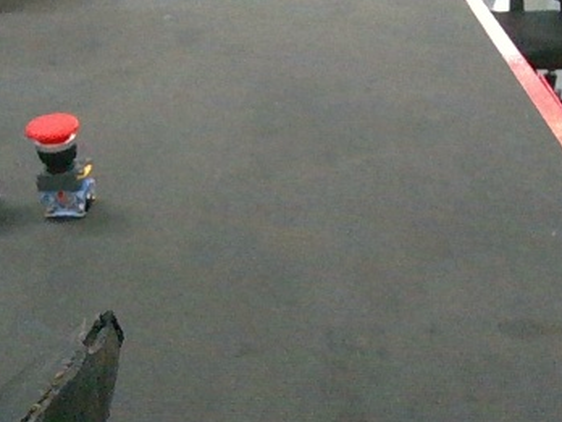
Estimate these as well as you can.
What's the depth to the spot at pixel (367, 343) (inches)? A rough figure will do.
Depth: 16 inches.
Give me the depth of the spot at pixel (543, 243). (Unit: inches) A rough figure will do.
Roughly 19 inches from the viewpoint.
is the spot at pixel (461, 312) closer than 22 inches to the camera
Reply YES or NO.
YES
